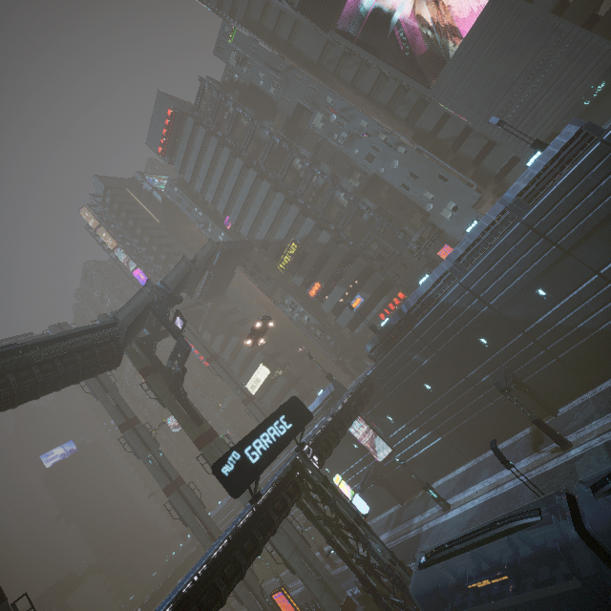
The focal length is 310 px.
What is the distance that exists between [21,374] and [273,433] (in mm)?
17671

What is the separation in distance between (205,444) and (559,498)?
26.2 metres

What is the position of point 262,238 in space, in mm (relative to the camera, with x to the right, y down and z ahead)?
(-6638, -10286, 46688)

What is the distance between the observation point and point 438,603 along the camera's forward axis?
13867mm

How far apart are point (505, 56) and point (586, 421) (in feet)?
106

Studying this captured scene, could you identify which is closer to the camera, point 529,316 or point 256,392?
point 529,316

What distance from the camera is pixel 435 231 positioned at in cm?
3675

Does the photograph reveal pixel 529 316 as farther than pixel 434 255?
No

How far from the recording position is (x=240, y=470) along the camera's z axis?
625 inches

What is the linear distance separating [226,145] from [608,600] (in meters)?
57.0

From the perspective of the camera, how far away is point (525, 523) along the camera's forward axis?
1105 cm

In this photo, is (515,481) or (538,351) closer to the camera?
(515,481)

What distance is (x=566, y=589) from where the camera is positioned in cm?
1004

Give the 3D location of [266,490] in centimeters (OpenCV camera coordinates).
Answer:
(-218, 1042, 1723)

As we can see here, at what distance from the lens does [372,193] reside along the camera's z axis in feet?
143

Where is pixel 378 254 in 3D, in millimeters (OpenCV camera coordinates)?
(9831, -6876, 41125)

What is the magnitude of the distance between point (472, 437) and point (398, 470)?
8.83 metres

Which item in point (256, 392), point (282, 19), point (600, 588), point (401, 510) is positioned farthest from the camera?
point (256, 392)

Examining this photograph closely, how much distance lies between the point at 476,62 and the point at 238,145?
31.8m

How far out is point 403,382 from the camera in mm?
29797

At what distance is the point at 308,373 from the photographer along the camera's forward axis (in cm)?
5775

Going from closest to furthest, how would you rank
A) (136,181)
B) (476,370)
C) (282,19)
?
1. (476,370)
2. (282,19)
3. (136,181)

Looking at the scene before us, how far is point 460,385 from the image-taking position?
88.7 ft
